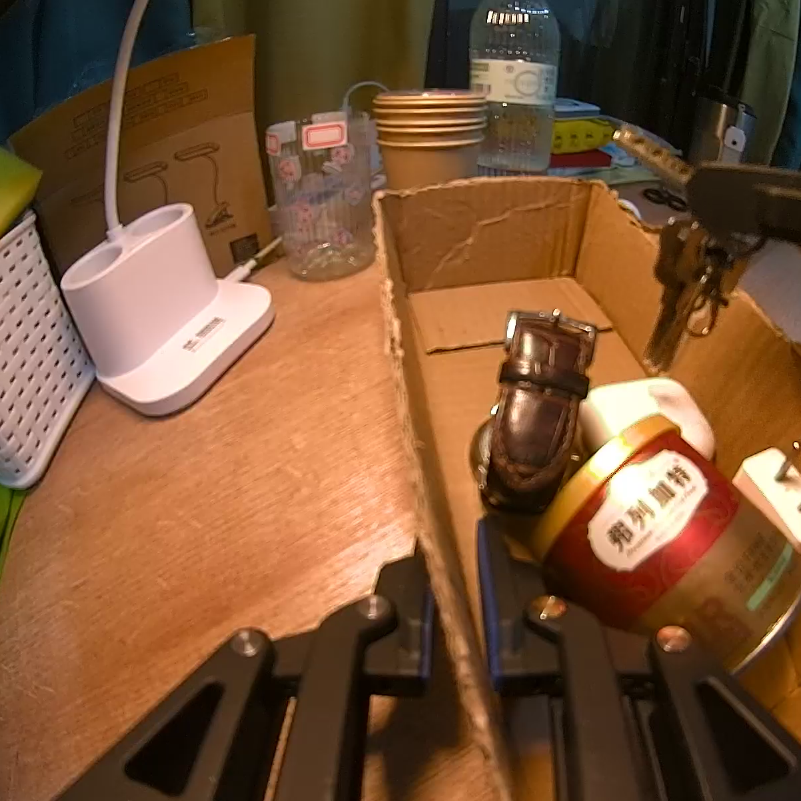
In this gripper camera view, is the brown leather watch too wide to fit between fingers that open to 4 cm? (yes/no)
No
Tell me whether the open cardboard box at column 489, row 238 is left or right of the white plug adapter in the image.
Left
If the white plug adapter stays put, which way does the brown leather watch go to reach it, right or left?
Right
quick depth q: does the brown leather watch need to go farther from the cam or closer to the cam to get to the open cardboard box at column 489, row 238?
Farther
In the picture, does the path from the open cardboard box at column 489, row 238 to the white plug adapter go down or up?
Down
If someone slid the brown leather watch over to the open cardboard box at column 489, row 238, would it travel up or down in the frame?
Up
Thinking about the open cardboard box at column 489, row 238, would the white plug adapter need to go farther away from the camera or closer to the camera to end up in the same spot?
Farther
